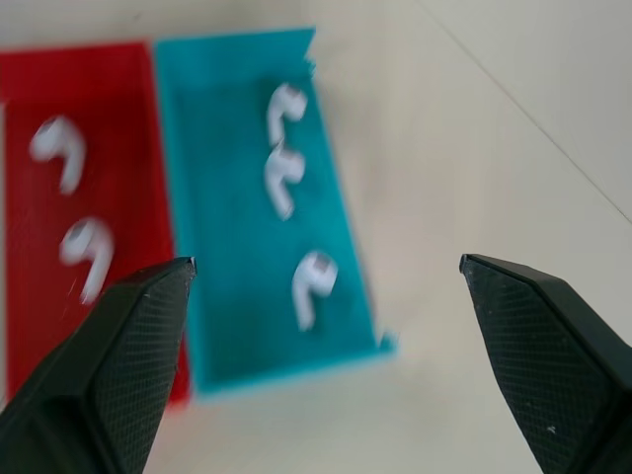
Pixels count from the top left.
Query: At what distance from the camera does the earbuds near (277, 170) appear?
Result: approx. 8.4 inches
Query: Identify the one closer to the camera: the spot at (212, 109) or the spot at (535, 288).
Result: the spot at (535, 288)
Query: distance from camera to the spot at (364, 169)?
Result: approx. 9.1 inches
